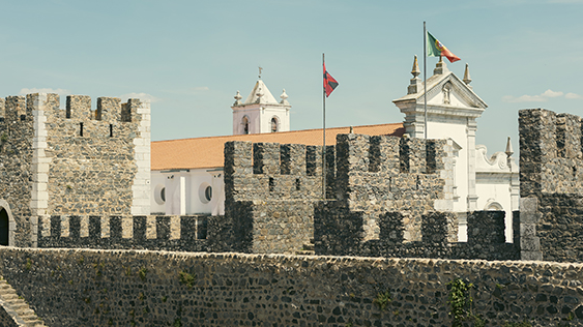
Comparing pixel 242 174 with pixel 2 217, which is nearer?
pixel 242 174

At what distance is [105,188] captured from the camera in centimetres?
2100

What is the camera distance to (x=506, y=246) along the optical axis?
12.2 m

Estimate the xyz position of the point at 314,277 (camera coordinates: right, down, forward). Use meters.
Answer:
(0.35, 1.78, 12.11)

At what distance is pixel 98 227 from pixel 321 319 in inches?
317

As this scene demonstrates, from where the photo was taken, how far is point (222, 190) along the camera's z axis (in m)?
36.2

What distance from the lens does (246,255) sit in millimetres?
13145

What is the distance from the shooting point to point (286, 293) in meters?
12.5

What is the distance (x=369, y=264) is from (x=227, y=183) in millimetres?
5442

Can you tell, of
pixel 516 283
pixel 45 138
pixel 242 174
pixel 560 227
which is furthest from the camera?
pixel 45 138

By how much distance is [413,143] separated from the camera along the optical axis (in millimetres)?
15507

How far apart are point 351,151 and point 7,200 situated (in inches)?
419

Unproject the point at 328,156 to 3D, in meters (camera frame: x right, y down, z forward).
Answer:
(0.86, -0.16, 17.99)

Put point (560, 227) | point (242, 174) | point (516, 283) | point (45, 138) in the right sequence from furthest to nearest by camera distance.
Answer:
point (45, 138), point (242, 174), point (560, 227), point (516, 283)

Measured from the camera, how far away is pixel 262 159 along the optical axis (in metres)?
16.7

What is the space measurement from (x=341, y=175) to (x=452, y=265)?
4450 millimetres

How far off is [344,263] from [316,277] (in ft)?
1.93

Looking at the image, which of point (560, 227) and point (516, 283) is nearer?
point (516, 283)

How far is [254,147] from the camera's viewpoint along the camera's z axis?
16910 millimetres

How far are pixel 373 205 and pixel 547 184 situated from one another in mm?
3738

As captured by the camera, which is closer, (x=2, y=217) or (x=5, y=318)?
(x=5, y=318)

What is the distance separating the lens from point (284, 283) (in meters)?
12.5

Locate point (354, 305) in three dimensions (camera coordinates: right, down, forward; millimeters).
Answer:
(940, 2120, 11575)
